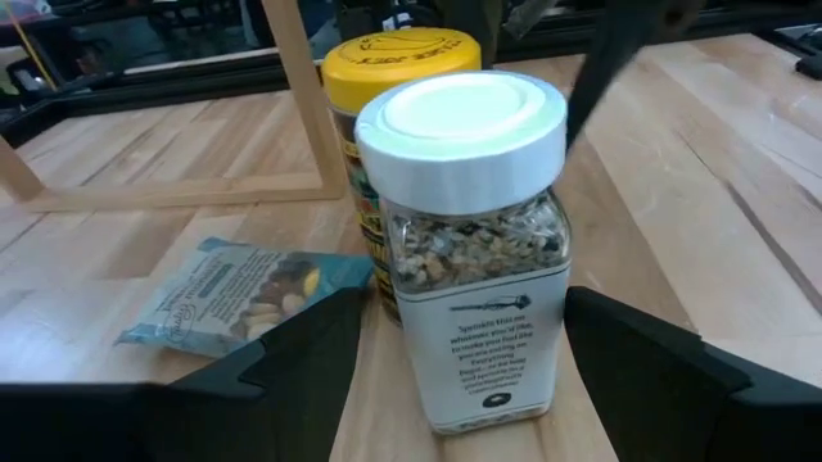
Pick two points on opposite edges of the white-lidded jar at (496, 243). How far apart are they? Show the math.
Actual span ≈ 4.0 cm
Edges: (392, 265), (568, 228)
Span in pixels = √((568 − 392)² + (265 − 228)²) = 180 px
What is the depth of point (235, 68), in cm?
47.2
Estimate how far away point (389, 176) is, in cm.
8.3
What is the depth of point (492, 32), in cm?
16.3
